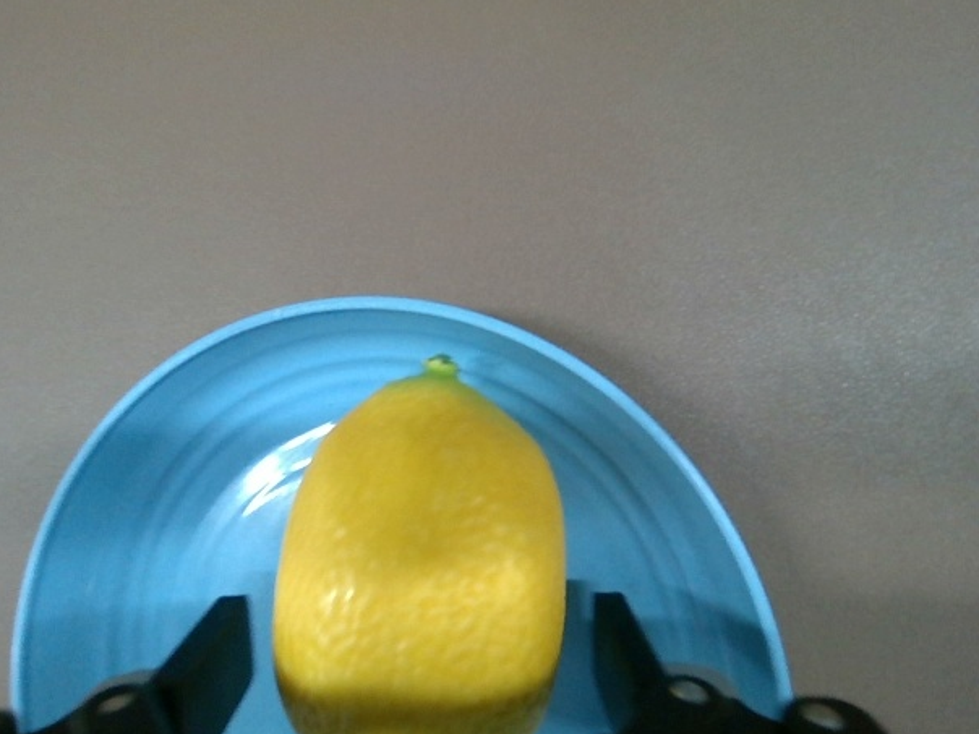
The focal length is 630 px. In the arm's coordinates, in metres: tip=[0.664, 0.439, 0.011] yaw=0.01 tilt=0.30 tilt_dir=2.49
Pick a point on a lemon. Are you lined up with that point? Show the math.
Lemon: at (423, 561)
Where the gripper would land: (423, 606)
Gap right in the picture ≈ 0.015 m
Gap up in the picture ≈ 0.024 m
Picture right, in the arm's axes = (cos(yaw), sin(yaw)) = (cos(0.01), sin(0.01)) = (1.000, 0.010)
Picture up, in the arm's axes = (-sin(yaw), cos(yaw)) = (-0.010, 1.000)
Move = gap right × picture right + gap up × picture up = 0.015 × (1.000, 0.010) + 0.024 × (-0.010, 1.000) = (0.015, 0.024) m
Target = tip + move = (0.664, 0.439) + (0.015, 0.024) = (0.679, 0.463) m
Distance to move = √(0.015² + 0.024²) = 0.028 m
Lined up (within 0.02 m)? 0.028 ≥ 0.02, so no
